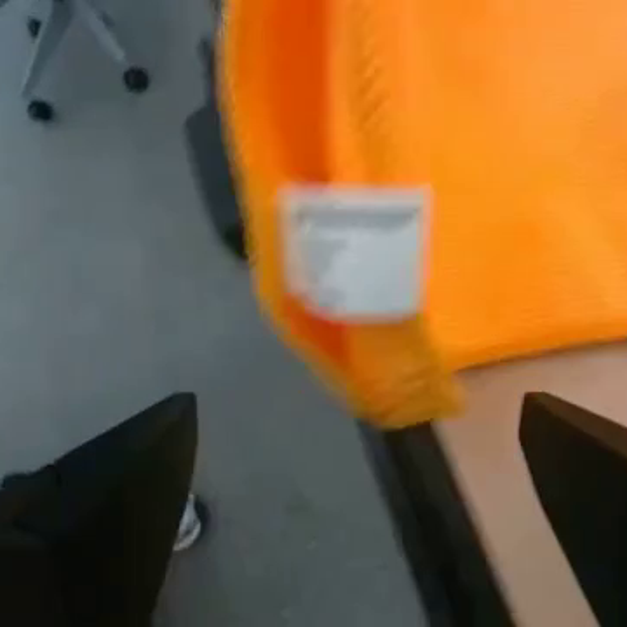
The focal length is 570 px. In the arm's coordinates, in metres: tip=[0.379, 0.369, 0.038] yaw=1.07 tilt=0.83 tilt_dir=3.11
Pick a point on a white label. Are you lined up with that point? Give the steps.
White label: pixel (354, 253)
Where the gripper would land if it went straight down: (435, 443)
Offset right in the picture ≈ 0.006 m (measured parallel to the ground, though from here the point appears left of the landing spot)
Offset up in the picture ≈ 0.022 m
Picture right, in the arm's axes = (cos(yaw), sin(yaw)) = (cos(1.07), sin(1.07)) = (0.480, 0.877)
Picture up, in the arm's axes = (-sin(yaw), cos(yaw)) = (-0.877, 0.480)
Move = offset right * picture right + offset up * picture up = 0.006 * (0.480, 0.877) + 0.022 * (-0.877, 0.480) = (-0.016, 0.016) m
Goal = tip + move = (0.379, 0.369) + (-0.016, 0.016) = (0.363, 0.385) m
Length of the move = sqrt((-0.016)^2 + 0.016^2) = 0.023 m
Lined up (within 0.02 m)? 0.023 >= 0.02, so no
